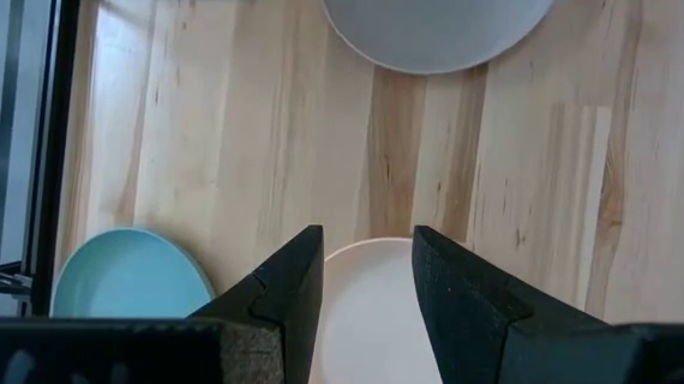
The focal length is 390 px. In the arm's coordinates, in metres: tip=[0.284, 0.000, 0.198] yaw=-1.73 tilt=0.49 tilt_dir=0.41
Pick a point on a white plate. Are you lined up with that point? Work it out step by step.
White plate: at (429, 12)
Spot straight below the gripper: (423, 214)
Offset right in the picture ~ 0.009 m
Offset up in the picture ~ 0.161 m
Picture right, in the arm's axes = (cos(yaw), sin(yaw)) = (cos(-1.73), sin(-1.73)) = (-0.159, -0.987)
Picture up, in the arm's axes = (-sin(yaw), cos(yaw)) = (0.987, -0.159)
Move = offset right * picture right + offset up * picture up = 0.009 * (-0.159, -0.987) + 0.161 * (0.987, -0.159) = (0.157, -0.034) m
Target = tip + move = (0.284, 0.000) + (0.157, -0.034) = (0.441, -0.034) m
Distance to move = sqrt(0.157**2 + (-0.034)**2) = 0.161 m
Lined up (within 0.02 m)? 0.161 >= 0.02, so no
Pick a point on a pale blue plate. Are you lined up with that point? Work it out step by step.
Pale blue plate: at (131, 276)
Spot straight below the gripper: (423, 214)
Offset right in the picture ~ -0.283 m
Offset up in the picture ~ -0.064 m
Picture right, in the arm's axes = (cos(yaw), sin(yaw)) = (cos(-1.73), sin(-1.73)) = (-0.159, -0.987)
Picture up, in the arm's axes = (-sin(yaw), cos(yaw)) = (0.987, -0.159)
Move = offset right * picture right + offset up * picture up = -0.283 * (-0.159, -0.987) + (-0.064) * (0.987, -0.159) = (-0.018, 0.289) m
Target = tip + move = (0.284, 0.000) + (-0.018, 0.289) = (0.266, 0.289) m
Distance to move = sqrt((-0.018)**2 + 0.289**2) = 0.290 m
Lined up (within 0.02 m)? 0.290 >= 0.02, so no
